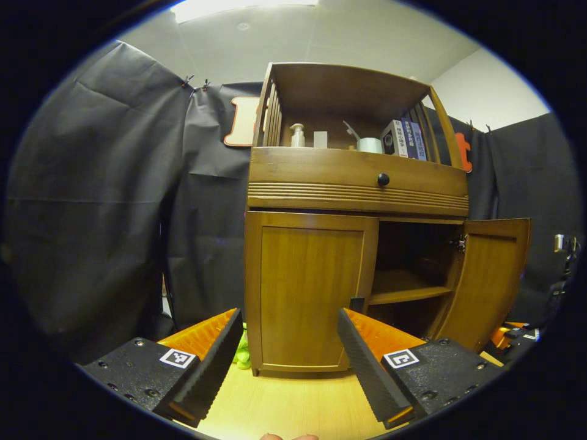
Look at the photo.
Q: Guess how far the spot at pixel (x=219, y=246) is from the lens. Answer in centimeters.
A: Maybe 72.4 centimeters.
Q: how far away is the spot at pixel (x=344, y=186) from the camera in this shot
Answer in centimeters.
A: It's about 36.4 centimeters away.
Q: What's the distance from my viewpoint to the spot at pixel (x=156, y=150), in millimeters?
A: 536 millimeters.
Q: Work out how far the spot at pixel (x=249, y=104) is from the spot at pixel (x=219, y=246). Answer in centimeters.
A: Somewhere around 79.9 centimeters.
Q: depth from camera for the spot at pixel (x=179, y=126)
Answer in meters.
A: 0.651 meters.
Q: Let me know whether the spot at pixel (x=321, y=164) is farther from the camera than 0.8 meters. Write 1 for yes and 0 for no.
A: 0
